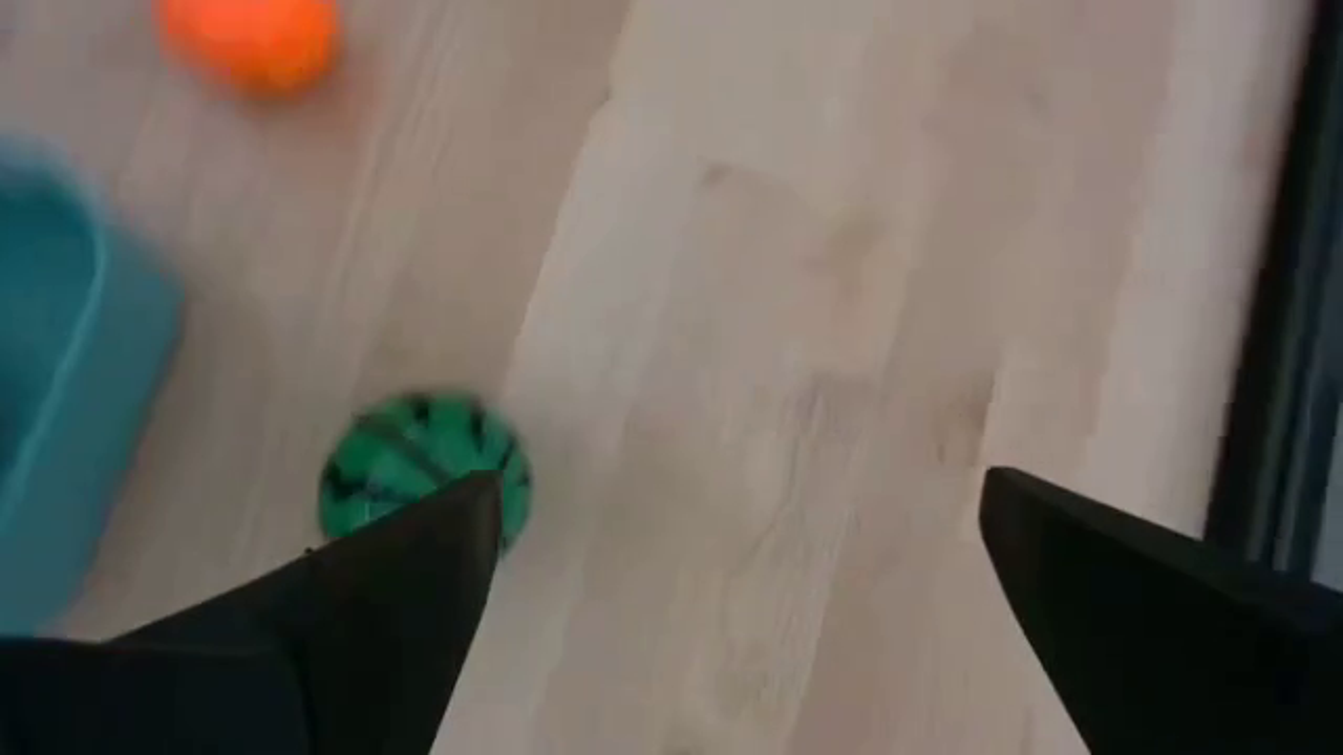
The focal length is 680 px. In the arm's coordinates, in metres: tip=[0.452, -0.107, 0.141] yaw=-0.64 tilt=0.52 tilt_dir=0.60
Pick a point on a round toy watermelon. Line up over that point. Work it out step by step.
Round toy watermelon: pixel (427, 439)
Spot straight below the gripper: (633, 482)
Offset right in the image: about -0.063 m
Offset up in the image: about 0.012 m
Image right, in the arm's axes = (cos(yaw), sin(yaw)) = (cos(-0.64), sin(-0.64)) = (0.802, -0.597)
Image up, in the arm's axes = (-sin(yaw), cos(yaw)) = (0.597, 0.802)
Move = offset right * image right + offset up * image up = -0.063 * (0.802, -0.597) + 0.012 * (0.597, 0.802) = (-0.043, 0.047) m
New position = tip + move = (0.452, -0.107) + (-0.043, 0.047) = (0.409, -0.060) m
Distance to move = sqrt((-0.043)^2 + 0.047^2) = 0.064 m
Lined up before the move (within 0.02 m)? 0.064 >= 0.02, so no
